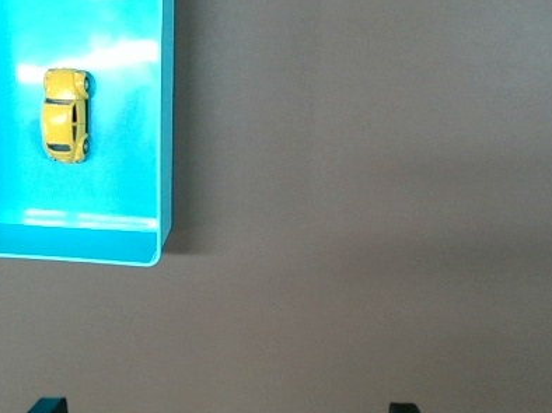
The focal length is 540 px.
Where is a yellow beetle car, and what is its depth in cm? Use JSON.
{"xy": [65, 111], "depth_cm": 58.9}
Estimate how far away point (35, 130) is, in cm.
62.9
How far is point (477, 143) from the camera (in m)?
0.613
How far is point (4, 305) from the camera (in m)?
0.681
